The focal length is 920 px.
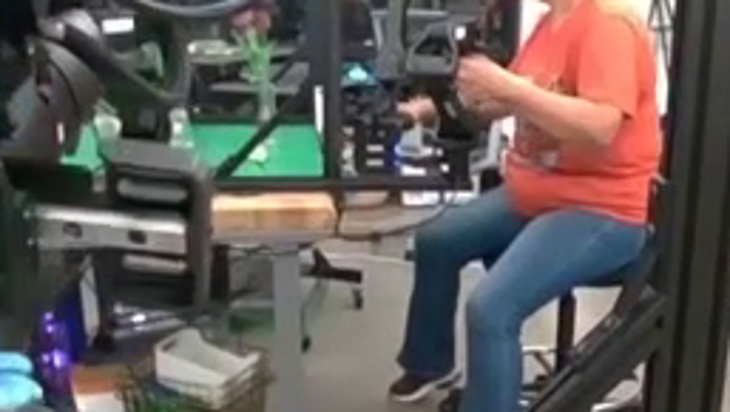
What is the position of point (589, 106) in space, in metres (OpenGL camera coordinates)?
(0.463, 0.202, -1.897)

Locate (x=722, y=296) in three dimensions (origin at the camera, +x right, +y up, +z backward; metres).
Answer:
(0.187, -0.047, -0.463)

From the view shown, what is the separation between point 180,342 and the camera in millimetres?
2374

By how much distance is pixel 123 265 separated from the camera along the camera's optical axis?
30.7cm

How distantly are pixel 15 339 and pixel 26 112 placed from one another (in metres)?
0.070

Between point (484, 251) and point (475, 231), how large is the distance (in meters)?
0.068

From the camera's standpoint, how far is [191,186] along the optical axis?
0.310m

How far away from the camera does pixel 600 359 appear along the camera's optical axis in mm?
481

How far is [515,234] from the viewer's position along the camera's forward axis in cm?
235.4

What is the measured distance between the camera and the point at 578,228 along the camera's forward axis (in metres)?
2.093

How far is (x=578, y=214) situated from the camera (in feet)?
6.876

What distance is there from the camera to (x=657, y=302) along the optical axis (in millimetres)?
469

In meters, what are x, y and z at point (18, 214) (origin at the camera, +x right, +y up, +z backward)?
(-0.100, -0.003, -0.281)

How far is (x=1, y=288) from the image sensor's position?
0.284 m

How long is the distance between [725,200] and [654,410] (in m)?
0.123

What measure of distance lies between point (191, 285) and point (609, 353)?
10.04 inches
